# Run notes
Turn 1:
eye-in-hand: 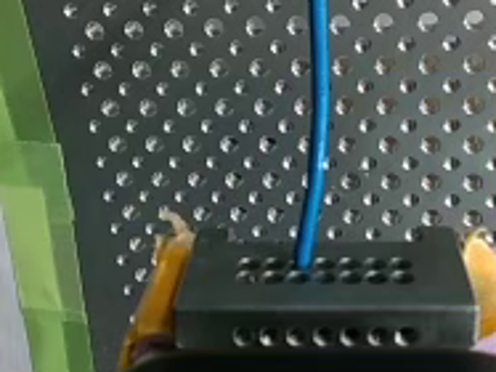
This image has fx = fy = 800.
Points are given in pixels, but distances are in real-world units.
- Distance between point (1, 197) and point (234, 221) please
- They're about 0.132 meters apart.
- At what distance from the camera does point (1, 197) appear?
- 0.451 meters.
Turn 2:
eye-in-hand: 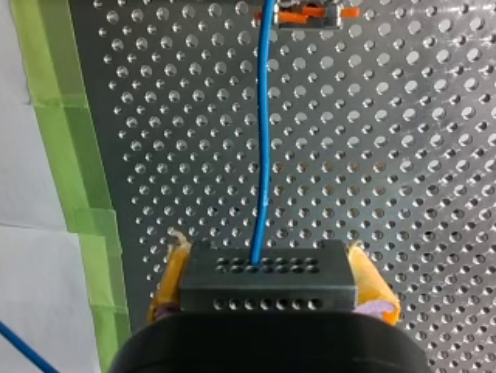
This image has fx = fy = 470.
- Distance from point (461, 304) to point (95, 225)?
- Looks like 0.333 meters.
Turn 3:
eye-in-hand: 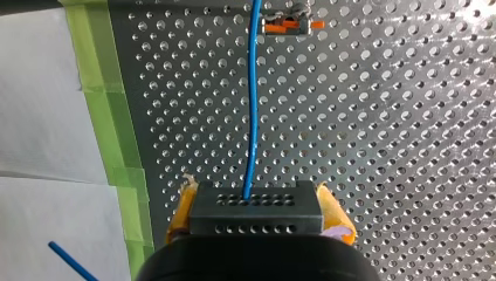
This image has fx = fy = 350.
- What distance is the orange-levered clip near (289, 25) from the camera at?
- It's 0.186 meters away.
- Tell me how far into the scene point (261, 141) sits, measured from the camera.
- It's roughly 0.385 meters from the lens.
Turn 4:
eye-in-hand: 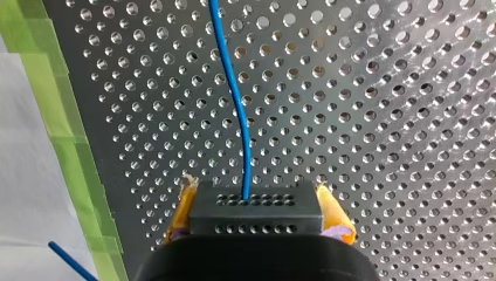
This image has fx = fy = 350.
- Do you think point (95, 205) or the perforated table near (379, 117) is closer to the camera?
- The perforated table near (379, 117).
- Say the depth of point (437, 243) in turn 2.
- 0.377 meters, roughly.
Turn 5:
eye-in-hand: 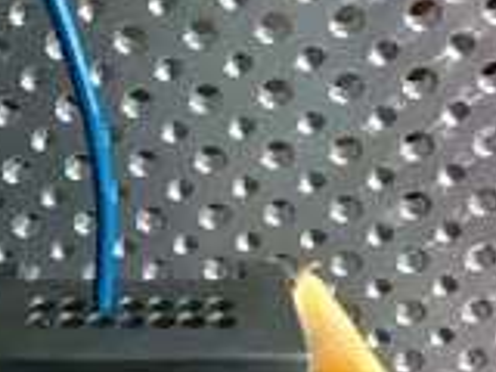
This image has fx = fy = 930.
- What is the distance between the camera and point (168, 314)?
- Its depth is about 0.110 meters.
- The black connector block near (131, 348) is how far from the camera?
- Roughly 0.102 meters from the viewpoint.
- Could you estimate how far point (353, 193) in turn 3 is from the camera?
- Somewhere near 0.390 meters.
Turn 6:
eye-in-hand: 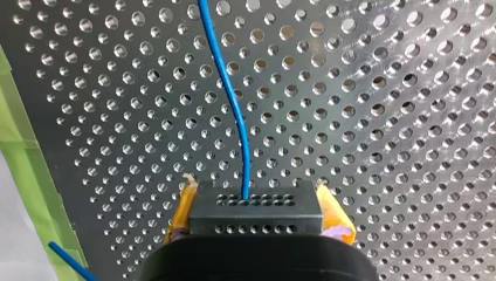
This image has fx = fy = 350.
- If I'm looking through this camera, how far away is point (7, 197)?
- Maybe 0.346 meters.
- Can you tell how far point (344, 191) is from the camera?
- Roughly 0.292 meters from the viewpoint.
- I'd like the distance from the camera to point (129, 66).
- Its depth is about 0.261 meters.
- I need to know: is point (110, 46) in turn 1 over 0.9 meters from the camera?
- No
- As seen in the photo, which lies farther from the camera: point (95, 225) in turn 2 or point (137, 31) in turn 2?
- Farther: point (95, 225) in turn 2
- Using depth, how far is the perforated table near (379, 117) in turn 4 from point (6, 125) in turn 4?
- Roughly 0.355 meters.
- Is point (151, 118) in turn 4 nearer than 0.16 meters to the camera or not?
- No
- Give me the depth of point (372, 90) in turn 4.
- Depth: 0.283 meters.
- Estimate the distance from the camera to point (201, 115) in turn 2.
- It's 0.375 meters away.
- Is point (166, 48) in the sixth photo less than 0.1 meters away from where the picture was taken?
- No
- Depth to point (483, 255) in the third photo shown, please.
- About 0.391 meters.
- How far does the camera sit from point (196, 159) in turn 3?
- Depth: 0.408 meters.
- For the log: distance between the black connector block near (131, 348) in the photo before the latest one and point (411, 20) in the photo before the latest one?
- Approximately 0.186 meters.
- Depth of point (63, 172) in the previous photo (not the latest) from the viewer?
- It's 0.284 meters away.
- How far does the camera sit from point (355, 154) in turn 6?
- I'd estimate 0.274 meters.
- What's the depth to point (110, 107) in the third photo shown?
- The camera is 0.402 meters from point (110, 107) in the third photo shown.
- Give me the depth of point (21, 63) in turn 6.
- Somewhere near 0.270 meters.
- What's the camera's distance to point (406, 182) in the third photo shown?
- Maybe 0.375 meters.
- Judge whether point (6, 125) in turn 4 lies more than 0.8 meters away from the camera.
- No
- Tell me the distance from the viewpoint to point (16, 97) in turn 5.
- Its depth is about 0.271 meters.
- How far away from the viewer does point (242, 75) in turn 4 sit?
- About 0.291 meters from the camera.
